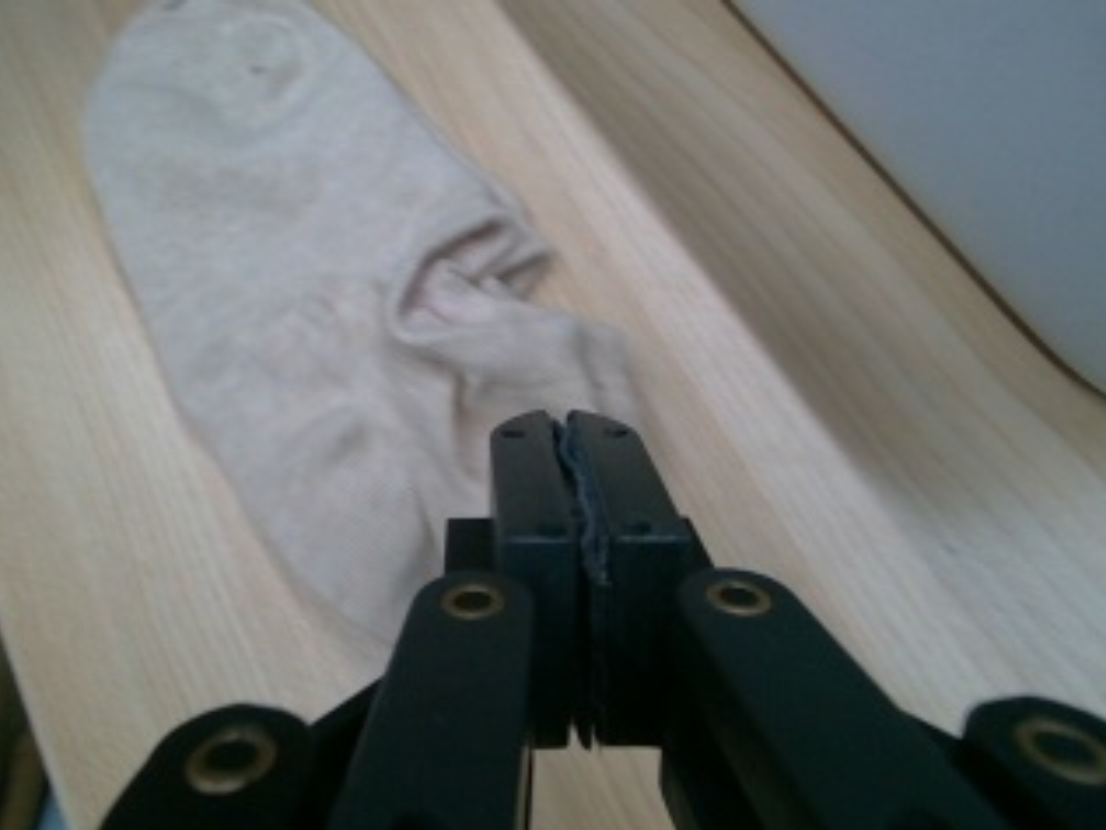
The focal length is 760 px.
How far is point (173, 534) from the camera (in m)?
0.169
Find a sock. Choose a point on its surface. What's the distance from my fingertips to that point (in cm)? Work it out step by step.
Where the fingertips would meet: at (552, 464), depth ≈ 11.2 cm
Sock: at (330, 330), depth ≈ 17.7 cm
Ahead = object depth - fingertip depth = 17.7 - 11.2 = 6.5 cm
Right of the fingertips ≈ -4.6 cm
Down from the fingertips ≈ -2.7 cm
Distance = √(ahead² + right² + down²) = √(6.5² + (-4.6)² + (-2.7)²) = 8.4 cm
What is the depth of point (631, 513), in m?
0.073
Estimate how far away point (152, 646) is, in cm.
16.3
